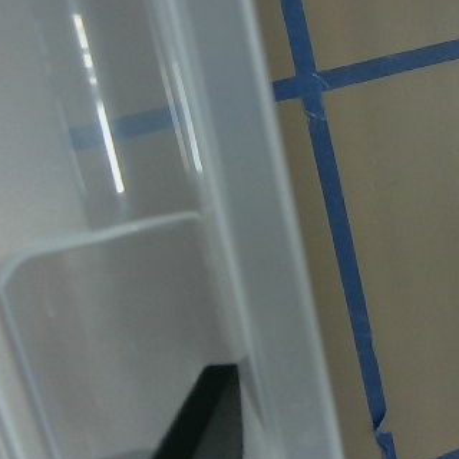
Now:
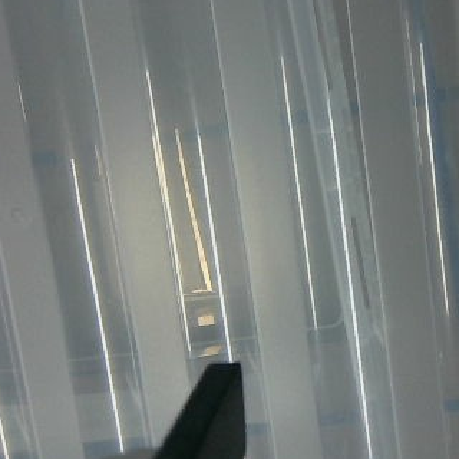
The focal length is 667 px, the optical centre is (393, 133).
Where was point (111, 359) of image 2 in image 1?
out of view
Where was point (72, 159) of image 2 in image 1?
out of view
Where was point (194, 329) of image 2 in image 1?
out of view
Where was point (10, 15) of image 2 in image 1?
out of view
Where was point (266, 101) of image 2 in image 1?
out of view
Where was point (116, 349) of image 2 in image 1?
out of view
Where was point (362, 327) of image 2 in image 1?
out of view
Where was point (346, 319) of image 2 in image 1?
out of view
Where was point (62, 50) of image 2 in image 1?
out of view
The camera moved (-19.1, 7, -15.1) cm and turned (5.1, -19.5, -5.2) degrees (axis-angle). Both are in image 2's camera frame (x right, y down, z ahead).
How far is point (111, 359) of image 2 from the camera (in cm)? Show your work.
Match in image 1: out of view, so can't triangulate
Depth by eye: about 51.5 cm
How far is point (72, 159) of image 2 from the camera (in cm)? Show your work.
Match in image 1: out of view, so can't triangulate
Depth by eye: about 49.2 cm
